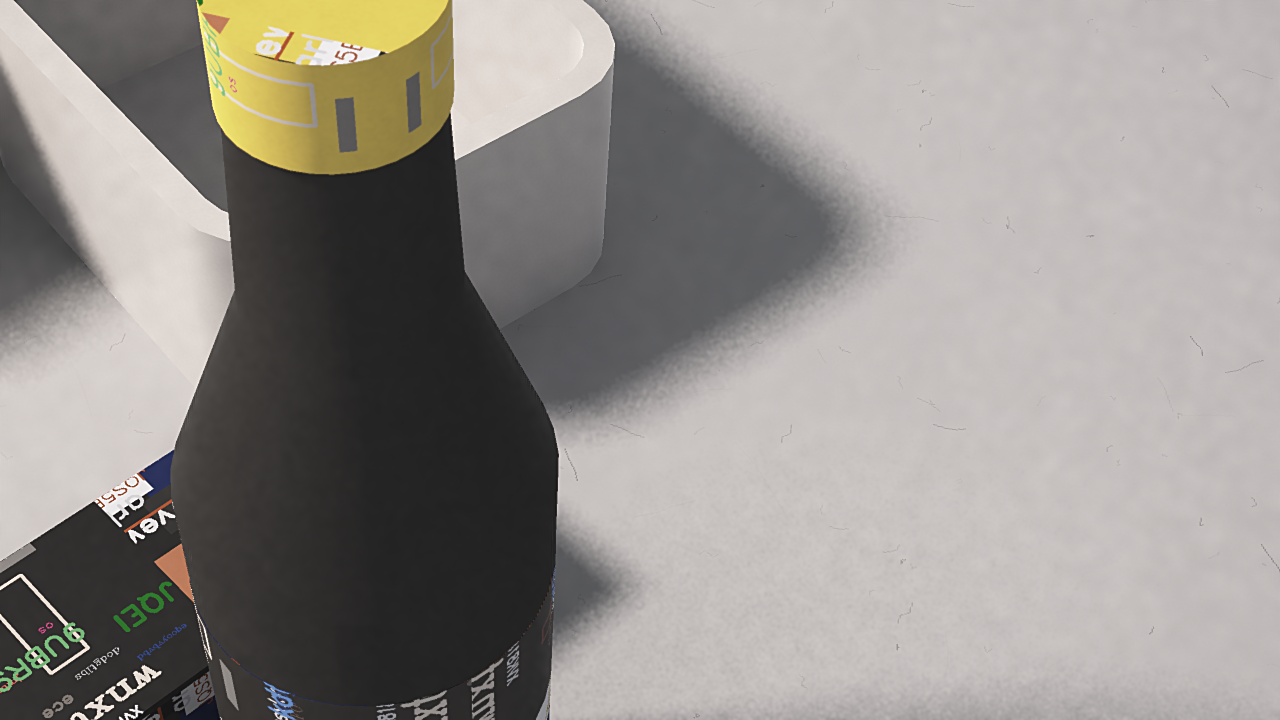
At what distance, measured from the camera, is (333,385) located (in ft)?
0.829

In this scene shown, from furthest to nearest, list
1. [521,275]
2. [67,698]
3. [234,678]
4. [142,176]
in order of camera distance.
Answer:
[521,275] → [142,176] → [67,698] → [234,678]

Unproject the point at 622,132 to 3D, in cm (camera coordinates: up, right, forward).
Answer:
(6.7, -0.5, 54.8)

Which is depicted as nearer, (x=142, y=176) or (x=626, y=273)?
(x=142, y=176)

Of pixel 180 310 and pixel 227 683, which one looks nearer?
pixel 227 683

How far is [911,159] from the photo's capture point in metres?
0.548

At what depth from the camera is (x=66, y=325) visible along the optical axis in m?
0.488

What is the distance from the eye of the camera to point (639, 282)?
0.509 metres

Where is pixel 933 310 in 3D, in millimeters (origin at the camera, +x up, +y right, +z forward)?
(13, 80, 509)

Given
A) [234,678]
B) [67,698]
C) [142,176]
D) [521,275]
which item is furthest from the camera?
[521,275]

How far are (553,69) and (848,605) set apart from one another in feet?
0.523

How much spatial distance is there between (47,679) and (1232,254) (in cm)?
33.8

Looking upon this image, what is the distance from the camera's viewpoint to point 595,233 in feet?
1.647

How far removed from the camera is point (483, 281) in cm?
47.7

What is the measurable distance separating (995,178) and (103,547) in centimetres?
27.8

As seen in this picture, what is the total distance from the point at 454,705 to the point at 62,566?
0.132 meters

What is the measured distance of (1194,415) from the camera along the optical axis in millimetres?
490

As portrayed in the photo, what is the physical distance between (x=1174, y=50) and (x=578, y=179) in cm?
22.0

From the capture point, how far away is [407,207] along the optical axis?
23.5cm

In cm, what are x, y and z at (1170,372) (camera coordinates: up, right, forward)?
(-0.3, 14.1, 49.9)

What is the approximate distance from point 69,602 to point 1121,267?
297mm

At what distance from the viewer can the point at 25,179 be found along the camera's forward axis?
0.509m
